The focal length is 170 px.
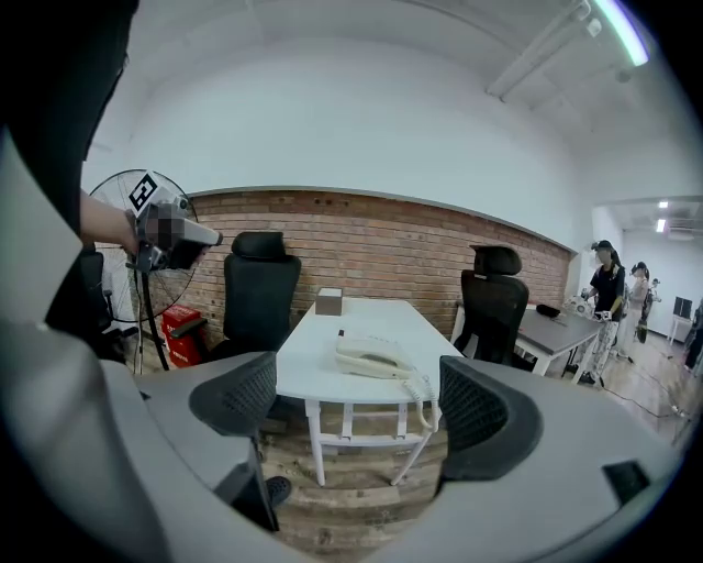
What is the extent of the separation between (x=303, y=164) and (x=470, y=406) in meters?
1.18

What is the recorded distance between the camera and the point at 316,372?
0.40m

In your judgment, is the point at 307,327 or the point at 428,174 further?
the point at 428,174

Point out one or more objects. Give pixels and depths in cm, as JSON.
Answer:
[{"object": "telephone", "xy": [374, 357], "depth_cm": 39.0}, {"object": "table", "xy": [361, 321], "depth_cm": 75.2}]

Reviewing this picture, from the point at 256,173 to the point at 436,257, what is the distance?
1371mm

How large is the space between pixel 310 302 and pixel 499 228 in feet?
5.55

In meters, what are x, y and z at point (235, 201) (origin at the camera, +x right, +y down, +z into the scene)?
(-0.861, -0.554, 1.018)

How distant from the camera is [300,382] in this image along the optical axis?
0.35 meters

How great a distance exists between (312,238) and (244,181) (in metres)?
0.59

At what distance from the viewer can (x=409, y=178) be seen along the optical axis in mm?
932

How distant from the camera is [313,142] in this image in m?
0.87

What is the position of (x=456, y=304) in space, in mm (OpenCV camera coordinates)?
(840, 219, 1212)

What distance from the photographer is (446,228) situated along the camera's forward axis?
112.4cm

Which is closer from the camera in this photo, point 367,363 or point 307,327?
point 367,363

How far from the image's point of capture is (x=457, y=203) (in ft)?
3.18

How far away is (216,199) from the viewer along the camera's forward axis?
1003 millimetres

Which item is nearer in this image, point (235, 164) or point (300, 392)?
point (300, 392)

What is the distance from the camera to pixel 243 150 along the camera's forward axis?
0.84 m
